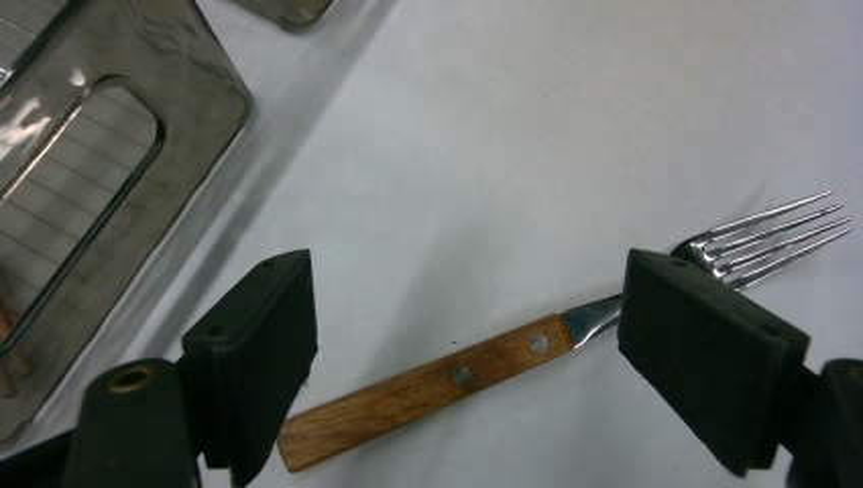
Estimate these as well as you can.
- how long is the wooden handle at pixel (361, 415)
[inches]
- 3.8 inches
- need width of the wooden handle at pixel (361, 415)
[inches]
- 0.6 inches
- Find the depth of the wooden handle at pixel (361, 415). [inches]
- 5.4 inches
